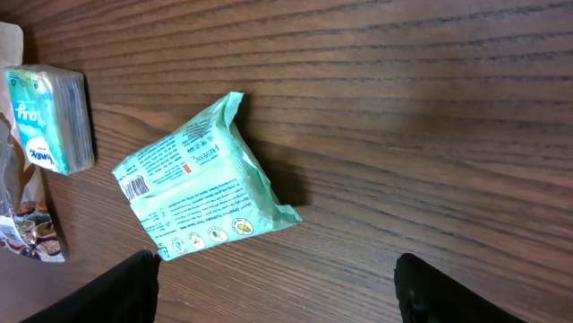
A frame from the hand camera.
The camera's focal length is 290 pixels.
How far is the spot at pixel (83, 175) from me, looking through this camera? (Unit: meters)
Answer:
0.250 m or so.
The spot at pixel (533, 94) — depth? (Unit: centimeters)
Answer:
Roughly 11.2 cm.
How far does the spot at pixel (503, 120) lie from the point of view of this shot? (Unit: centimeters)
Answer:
Maybe 11.8 cm.
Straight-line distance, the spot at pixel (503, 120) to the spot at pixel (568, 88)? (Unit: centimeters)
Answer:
Close to 2.2 cm.
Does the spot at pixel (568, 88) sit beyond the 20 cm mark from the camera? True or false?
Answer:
false
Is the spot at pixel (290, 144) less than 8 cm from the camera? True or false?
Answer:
false
